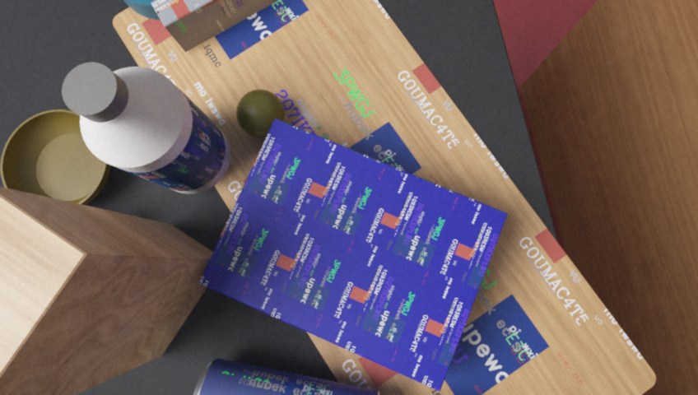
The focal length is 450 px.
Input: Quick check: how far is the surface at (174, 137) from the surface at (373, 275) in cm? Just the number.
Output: 16.2
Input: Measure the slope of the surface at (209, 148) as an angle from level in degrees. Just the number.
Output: 90
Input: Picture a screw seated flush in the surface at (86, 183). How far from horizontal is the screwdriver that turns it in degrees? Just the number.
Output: 90
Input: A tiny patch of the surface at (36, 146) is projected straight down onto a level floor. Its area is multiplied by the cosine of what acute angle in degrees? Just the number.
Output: 42
